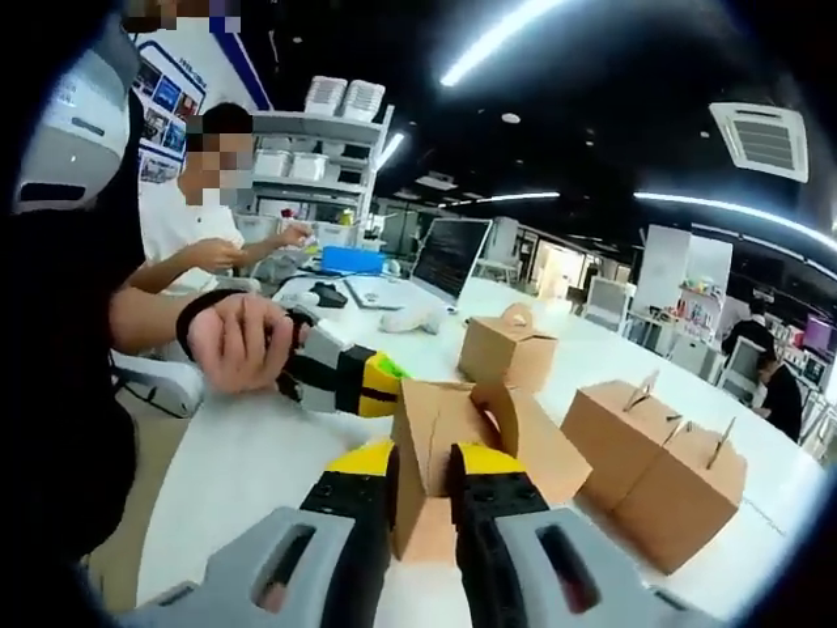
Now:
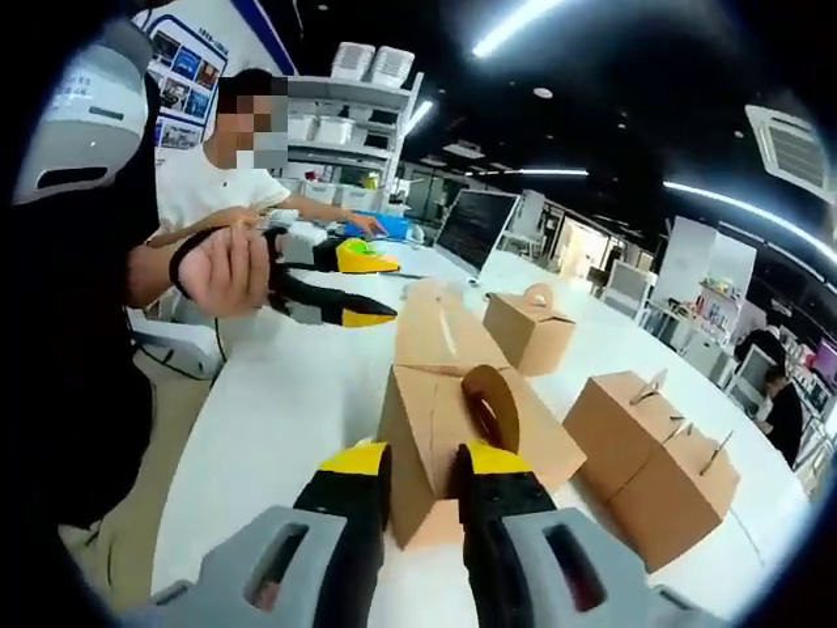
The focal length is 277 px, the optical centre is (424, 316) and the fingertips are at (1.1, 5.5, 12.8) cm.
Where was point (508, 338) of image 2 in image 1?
[489, 360]
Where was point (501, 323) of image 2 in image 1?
[481, 347]
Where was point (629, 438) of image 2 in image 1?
[627, 445]
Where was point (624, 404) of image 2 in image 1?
[617, 412]
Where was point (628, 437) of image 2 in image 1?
[626, 444]
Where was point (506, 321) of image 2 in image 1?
[487, 343]
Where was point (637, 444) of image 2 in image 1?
[636, 449]
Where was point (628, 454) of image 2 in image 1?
[627, 462]
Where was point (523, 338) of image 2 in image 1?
[505, 358]
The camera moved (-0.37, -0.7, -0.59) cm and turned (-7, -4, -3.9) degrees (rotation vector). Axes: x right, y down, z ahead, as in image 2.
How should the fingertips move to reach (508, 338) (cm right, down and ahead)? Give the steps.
Match in image 1: (489, 360)
Lens distortion: small
Without the rotation = (489, 360) rotated by (7, 4, 3.9) degrees = (507, 331)
Disparity in y = 331 - 338 = -7 px, too small to triangulate
Estimated depth ≈ 35.5 cm
Right of the camera ≈ 11.2 cm
Down from the camera ≈ 2.9 cm
Offset = (right, down, depth) - fingertips = (11.2, 2.9, 35.5) - (1.1, 5.5, 12.8) = (10.1, -2.6, 22.7) cm
Would closing now pinch that exact spot? no
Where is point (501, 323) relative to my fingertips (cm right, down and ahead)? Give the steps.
Match in image 1: (481, 347)
Lens distortion: small
Without the rotation = (481, 347) rotated by (7, 4, 3.9) degrees = (500, 318)
Disparity in y = 318 - 323 = -5 px, too small to triangulate
Estimated depth ≈ 36.8 cm
Right of the camera ≈ 10.6 cm
Down from the camera ≈ 1.0 cm
Offset = (right, down, depth) - fingertips = (10.6, 1.0, 36.8) - (1.1, 5.5, 12.8) = (9.5, -4.5, 24.0) cm
Would closing now pinch that exact spot? no
